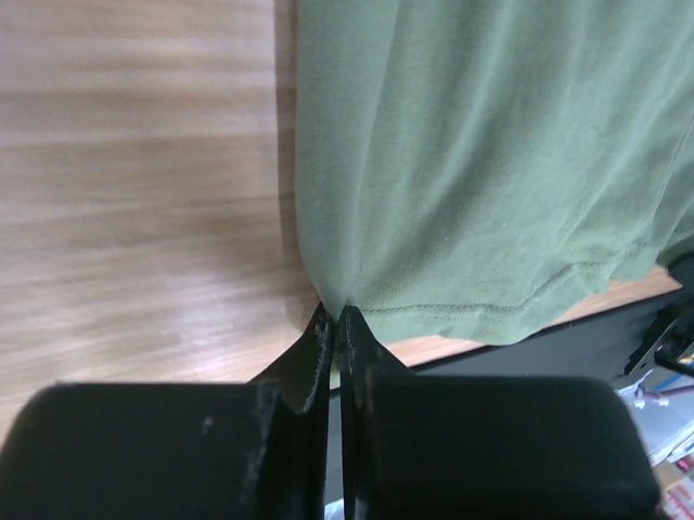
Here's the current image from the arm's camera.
the spot at pixel (200,265) camera range - 12 centimeters
depth gap the spot at pixel (570,359) vs the spot at pixel (298,143) - 16 centimeters
the spot at pixel (361,347) depth from viewpoint - 10 centimeters
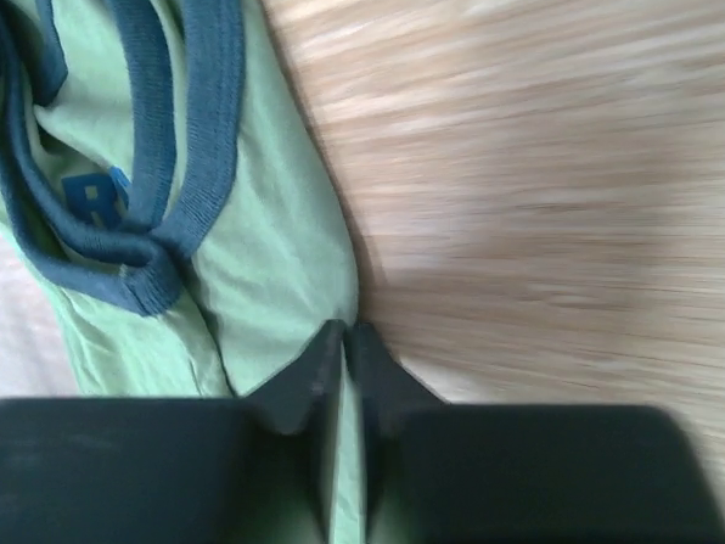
the spot at pixel (482,514) camera range - 3 centimeters
depth gap the spot at pixel (83,29) vs the spot at pixel (557,287) - 5 centimeters
the spot at pixel (490,388) depth from viewpoint - 13 centimeters
